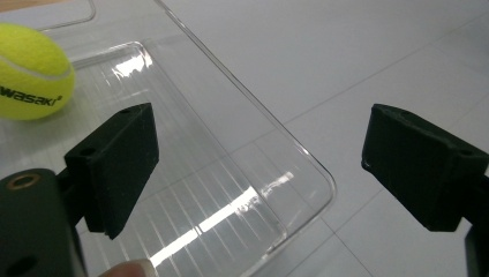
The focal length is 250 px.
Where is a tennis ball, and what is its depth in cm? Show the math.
Position in the image: (36, 68)
Edges: (37, 31), (37, 118)
Size in the image = 118 − 31 = 87 px
Actual size ≈ 6.0 cm
Distance = focal length × actual size / size in the image = 250 × 6.0 / 87 = 17.2 cm
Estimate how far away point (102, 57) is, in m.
0.25
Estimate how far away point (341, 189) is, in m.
0.19
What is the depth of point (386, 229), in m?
0.17
